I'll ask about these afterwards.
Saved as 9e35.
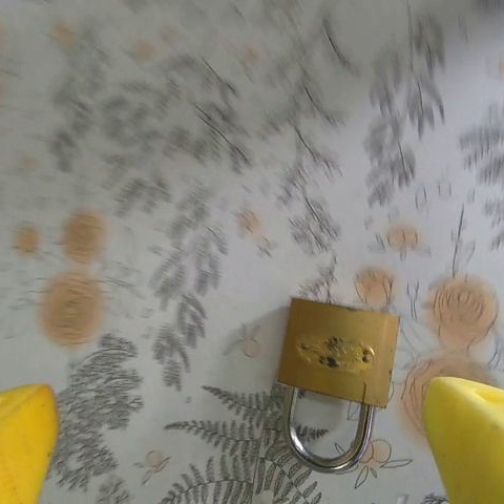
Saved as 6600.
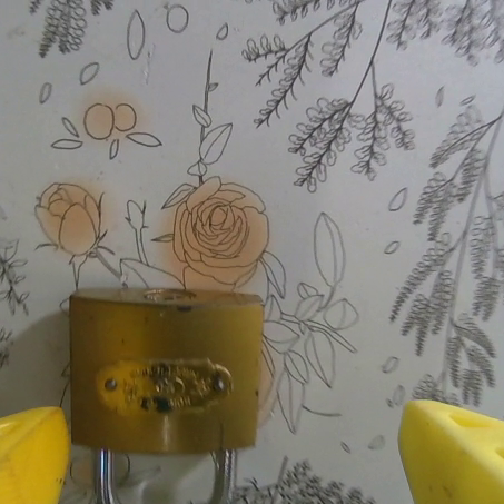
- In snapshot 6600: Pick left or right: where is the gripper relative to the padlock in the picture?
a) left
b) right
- b
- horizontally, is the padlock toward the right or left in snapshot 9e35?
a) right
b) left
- a
